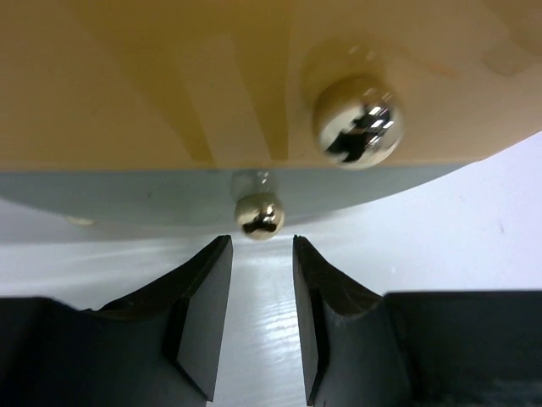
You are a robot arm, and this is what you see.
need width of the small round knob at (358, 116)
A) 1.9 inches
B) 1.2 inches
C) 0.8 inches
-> C
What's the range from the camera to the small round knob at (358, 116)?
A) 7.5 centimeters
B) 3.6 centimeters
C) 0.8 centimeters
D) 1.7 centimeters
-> A
